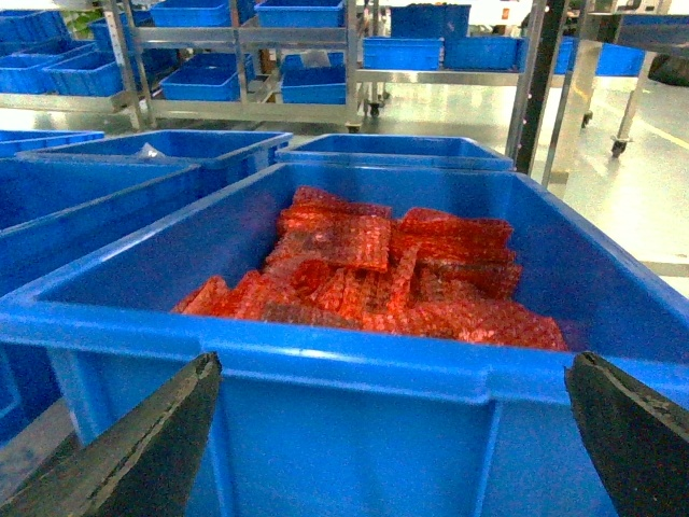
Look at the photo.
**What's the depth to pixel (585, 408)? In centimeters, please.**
9.4 centimeters

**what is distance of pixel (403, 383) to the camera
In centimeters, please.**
17.4 centimeters

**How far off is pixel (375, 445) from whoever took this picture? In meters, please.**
0.212 meters

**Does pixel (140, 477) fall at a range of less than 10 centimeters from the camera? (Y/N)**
Y

